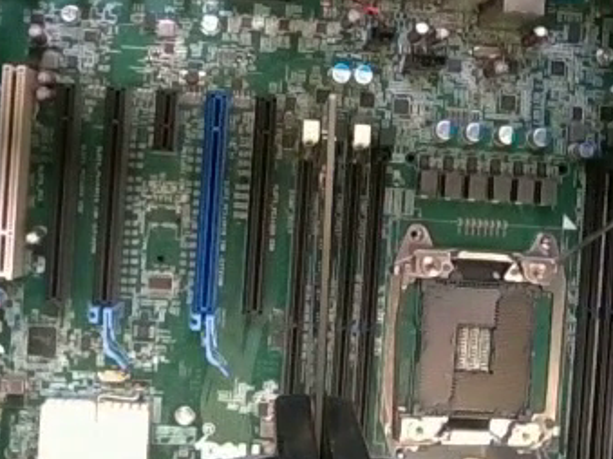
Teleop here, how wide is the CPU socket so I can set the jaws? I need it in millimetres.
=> Just about 77 mm.
